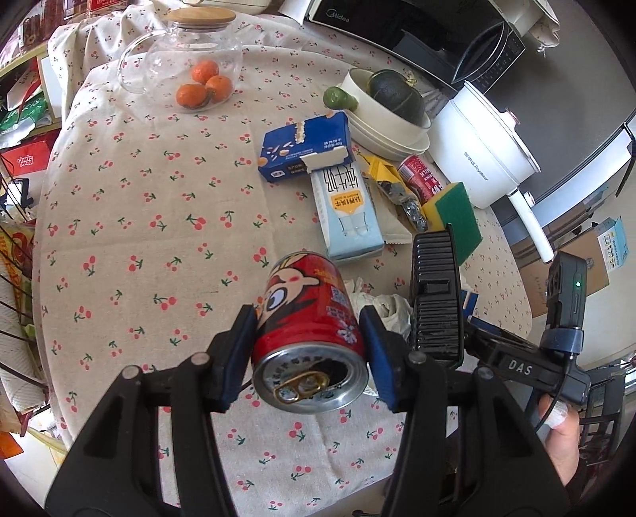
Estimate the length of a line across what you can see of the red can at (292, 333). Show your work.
Actual size ≈ 4.4 cm
Endpoints: (255, 339), (358, 325)
Size in pixels = √((358 − 255)² + (339 − 325)²) = 104 px
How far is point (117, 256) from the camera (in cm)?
15.7
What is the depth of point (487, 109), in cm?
27.0
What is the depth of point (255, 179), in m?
0.24
